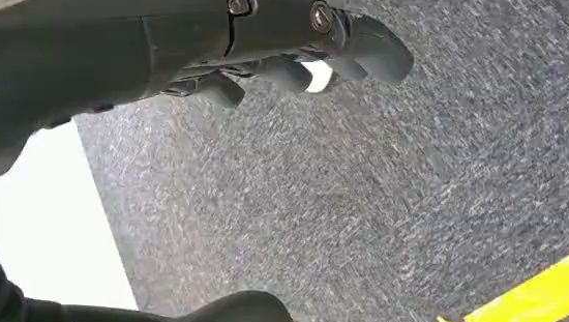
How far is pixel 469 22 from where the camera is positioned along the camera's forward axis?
67.9cm

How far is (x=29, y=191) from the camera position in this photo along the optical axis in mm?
1742

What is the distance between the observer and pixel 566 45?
58.5cm

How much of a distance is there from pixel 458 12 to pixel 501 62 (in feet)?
0.347

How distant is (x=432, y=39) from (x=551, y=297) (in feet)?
1.376

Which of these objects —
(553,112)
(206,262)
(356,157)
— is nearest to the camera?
(553,112)

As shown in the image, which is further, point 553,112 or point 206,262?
point 206,262

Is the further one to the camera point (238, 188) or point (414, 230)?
point (238, 188)

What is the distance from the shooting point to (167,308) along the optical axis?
58.18 inches

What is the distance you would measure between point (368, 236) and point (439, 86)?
0.298m

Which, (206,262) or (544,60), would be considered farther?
(206,262)

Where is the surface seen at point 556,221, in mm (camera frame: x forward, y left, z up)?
(596, -364, -81)

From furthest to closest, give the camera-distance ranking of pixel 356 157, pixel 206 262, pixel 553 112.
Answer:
pixel 206 262 → pixel 356 157 → pixel 553 112

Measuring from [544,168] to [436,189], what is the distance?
167mm

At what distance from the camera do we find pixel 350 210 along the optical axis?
0.871 metres

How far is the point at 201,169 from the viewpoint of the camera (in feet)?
4.169

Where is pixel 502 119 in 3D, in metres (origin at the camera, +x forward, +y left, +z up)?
(0.647, -0.313, 0.059)

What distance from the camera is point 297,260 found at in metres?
0.990

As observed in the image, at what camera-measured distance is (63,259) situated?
170.3 centimetres

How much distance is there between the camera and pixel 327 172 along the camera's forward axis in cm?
91.5

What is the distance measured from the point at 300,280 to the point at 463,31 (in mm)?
598

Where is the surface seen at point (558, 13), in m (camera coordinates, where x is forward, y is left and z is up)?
(0.591, -0.356, 0.191)

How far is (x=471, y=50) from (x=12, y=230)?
1662 millimetres
